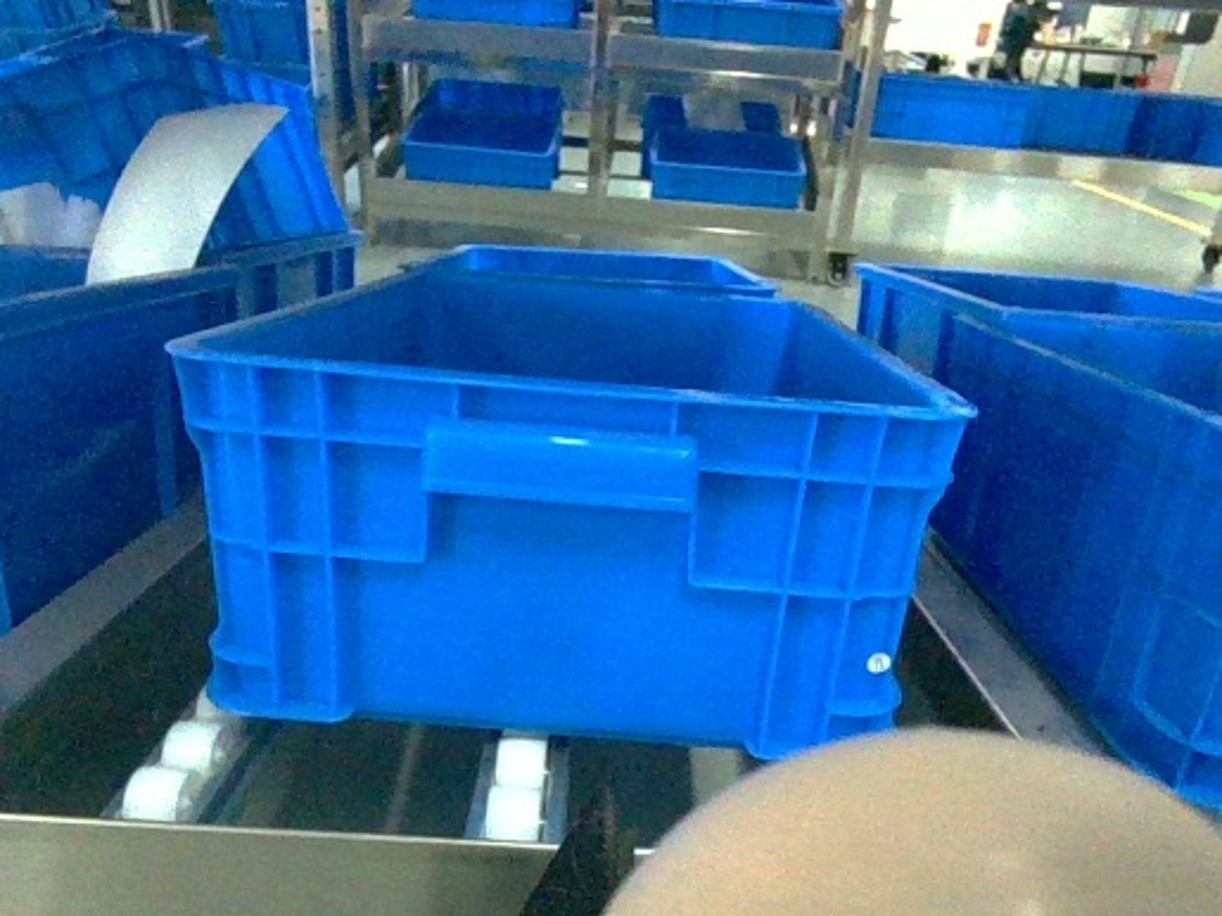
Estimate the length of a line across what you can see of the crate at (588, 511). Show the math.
Physical size ≈ 29.0 cm
Edge pixels: (204, 481), (920, 537)
Apparent size = √((920 − 204)² + (537 − 481)²) = 718 px
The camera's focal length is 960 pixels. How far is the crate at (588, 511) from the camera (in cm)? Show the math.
Depth = focal length × physical size ÷ apparent size = 960 × 29.0 ÷ 718 = 38.8 cm
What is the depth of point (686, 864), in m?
0.084
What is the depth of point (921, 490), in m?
0.375
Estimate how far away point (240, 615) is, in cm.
41.2
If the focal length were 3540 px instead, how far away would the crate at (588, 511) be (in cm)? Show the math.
Depth = focal length × physical size ÷ apparent size = 3540 × 29.0 ÷ 718 = 143.0 cm
